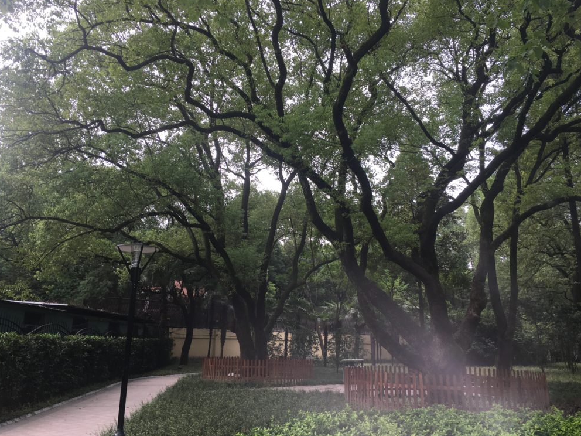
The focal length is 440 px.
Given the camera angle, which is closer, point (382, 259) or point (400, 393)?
point (400, 393)

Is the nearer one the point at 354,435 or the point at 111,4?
the point at 354,435

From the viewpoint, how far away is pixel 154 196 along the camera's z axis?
13699 millimetres

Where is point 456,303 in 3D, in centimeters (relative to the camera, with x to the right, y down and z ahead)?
(1239, 636, 3284)

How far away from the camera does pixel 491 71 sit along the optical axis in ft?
32.0

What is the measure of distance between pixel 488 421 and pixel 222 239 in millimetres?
12225

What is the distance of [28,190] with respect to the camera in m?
13.3

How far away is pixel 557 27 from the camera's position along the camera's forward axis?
5.55m

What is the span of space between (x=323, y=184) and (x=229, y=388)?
6652 mm

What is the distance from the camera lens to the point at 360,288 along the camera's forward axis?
39.2 ft

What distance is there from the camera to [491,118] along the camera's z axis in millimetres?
11689

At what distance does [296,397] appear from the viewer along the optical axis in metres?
10.9

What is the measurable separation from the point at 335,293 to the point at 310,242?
267 inches

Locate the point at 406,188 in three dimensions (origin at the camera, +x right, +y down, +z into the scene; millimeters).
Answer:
(3106, -777, 11833)

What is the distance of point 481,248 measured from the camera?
12.6 m

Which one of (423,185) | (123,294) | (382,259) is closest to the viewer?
(423,185)

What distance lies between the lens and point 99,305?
2650cm

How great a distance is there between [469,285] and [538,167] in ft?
19.4

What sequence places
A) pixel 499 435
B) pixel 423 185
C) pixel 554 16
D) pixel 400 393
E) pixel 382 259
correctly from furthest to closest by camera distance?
pixel 382 259 > pixel 423 185 > pixel 400 393 > pixel 554 16 > pixel 499 435

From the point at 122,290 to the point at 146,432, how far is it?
20262 mm

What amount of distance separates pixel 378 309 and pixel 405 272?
11813 millimetres

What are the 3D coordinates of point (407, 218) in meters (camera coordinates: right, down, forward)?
(4.03, 0.03, 15.20)

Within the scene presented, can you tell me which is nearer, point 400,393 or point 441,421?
point 441,421
